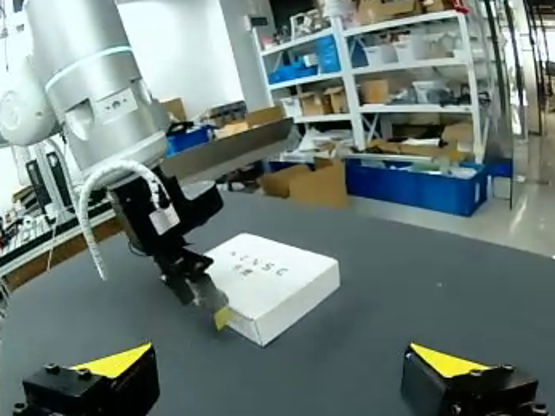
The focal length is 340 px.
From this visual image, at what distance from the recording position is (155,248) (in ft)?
1.11

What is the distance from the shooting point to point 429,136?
2834 millimetres

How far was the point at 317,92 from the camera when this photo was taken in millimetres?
3369

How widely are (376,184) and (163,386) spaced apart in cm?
247.0

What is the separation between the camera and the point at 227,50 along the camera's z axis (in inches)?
139.88

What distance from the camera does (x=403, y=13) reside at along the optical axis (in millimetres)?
2177

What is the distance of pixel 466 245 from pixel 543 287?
0.14 m

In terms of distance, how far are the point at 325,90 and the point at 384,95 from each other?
706 millimetres

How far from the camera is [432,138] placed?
2.75 m

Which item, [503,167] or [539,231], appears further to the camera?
[503,167]

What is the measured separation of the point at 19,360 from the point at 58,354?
0.09m

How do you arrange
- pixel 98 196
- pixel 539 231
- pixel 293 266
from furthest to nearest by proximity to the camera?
pixel 539 231
pixel 98 196
pixel 293 266

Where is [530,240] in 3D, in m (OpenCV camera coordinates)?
(1.471, 0.158, 1.556)

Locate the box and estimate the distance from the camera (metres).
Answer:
(277, 280), 0.406 metres

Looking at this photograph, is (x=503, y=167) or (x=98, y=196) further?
(x=503, y=167)

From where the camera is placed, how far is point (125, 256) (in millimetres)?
693

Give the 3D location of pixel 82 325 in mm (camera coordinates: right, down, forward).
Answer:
(-320, 185, 459)

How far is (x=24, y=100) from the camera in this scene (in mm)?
282
